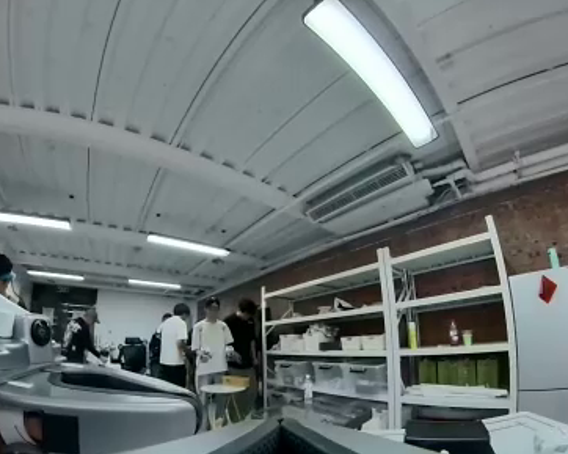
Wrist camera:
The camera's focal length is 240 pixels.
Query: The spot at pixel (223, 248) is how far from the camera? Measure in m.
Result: 3.56
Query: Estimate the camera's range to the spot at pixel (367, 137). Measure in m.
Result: 2.21
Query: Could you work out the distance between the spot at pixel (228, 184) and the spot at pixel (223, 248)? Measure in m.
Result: 1.36
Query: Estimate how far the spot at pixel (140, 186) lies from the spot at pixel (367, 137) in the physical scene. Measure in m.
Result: 2.46
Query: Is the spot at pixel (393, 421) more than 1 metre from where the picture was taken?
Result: Yes.
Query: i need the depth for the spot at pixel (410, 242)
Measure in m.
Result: 2.68
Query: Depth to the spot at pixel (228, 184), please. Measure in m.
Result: 2.49
